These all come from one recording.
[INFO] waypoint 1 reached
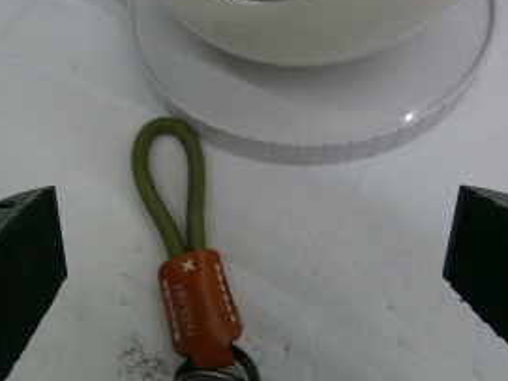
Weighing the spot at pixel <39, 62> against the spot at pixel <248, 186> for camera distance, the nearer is the spot at pixel <248, 186>.
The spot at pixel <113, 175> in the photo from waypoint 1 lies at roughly 17 cm from the camera.
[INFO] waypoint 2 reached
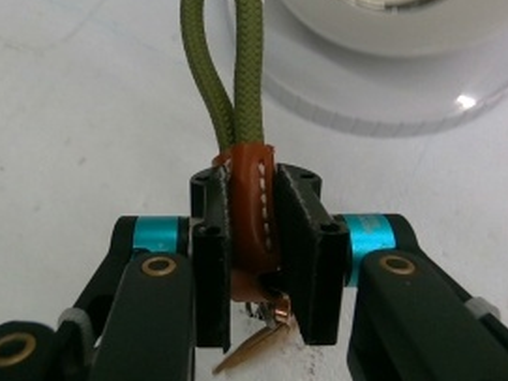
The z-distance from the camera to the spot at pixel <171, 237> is 8 cm.
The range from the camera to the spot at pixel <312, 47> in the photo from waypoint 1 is 14 cm.
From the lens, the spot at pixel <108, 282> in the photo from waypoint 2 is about 7 cm away.
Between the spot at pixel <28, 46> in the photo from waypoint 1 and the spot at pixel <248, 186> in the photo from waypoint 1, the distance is 14 cm.
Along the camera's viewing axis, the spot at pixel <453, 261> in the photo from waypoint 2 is 19 cm out.
